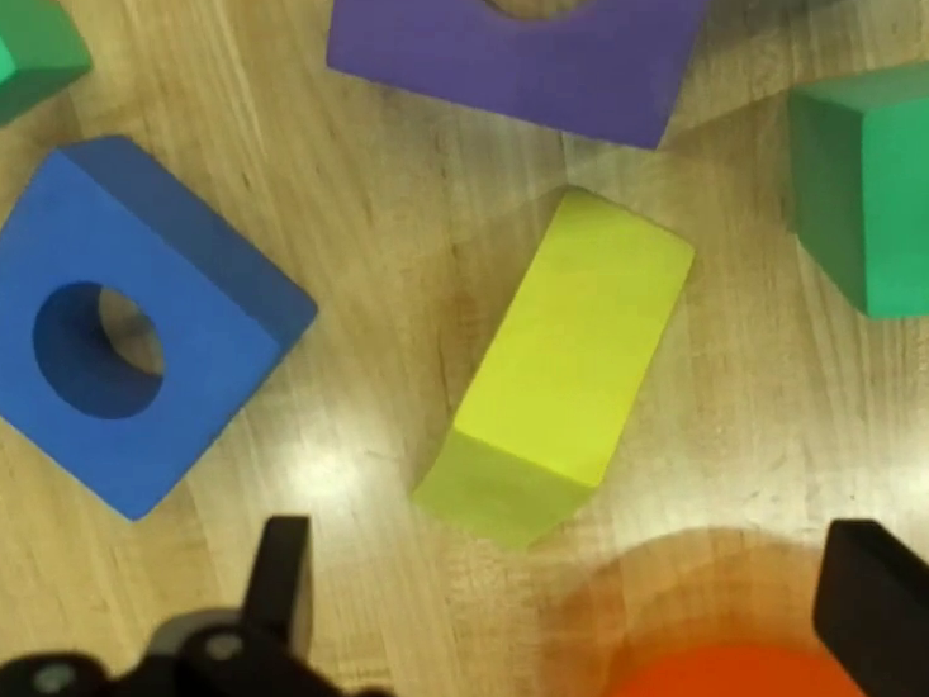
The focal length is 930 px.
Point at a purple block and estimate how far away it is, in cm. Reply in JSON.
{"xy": [577, 71], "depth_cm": 19.7}
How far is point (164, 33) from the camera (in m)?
0.25
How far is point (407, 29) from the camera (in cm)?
20.2
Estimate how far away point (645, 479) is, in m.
0.27
